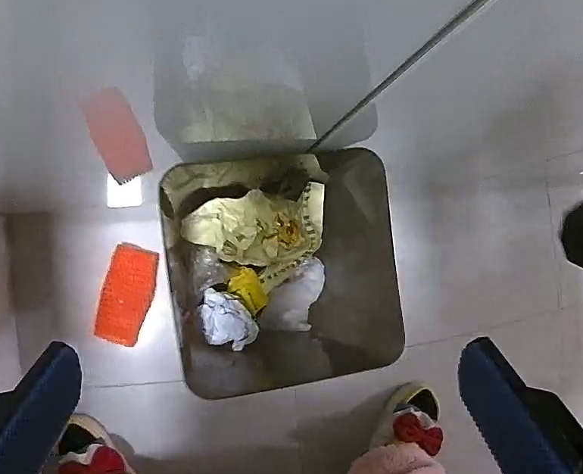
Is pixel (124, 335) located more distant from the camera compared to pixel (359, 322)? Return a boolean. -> true
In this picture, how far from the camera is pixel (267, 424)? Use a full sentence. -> The distance between the lens and pixel (267, 424) is 72.8 cm.
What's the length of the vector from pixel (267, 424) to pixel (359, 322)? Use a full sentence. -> The Euclidean distance from pixel (267, 424) to pixel (359, 322) measures 39.4 cm.
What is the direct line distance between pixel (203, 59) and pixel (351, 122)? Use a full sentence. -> distance from pixel (203, 59) to pixel (351, 122) is roughly 15.6 cm
